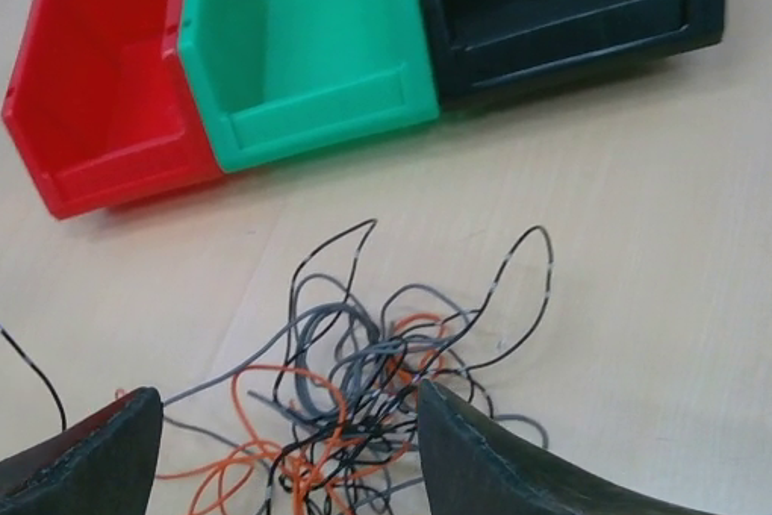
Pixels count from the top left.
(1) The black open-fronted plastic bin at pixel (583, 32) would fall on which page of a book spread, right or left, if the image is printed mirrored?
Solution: left
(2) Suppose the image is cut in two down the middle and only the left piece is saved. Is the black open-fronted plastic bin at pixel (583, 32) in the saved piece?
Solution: no
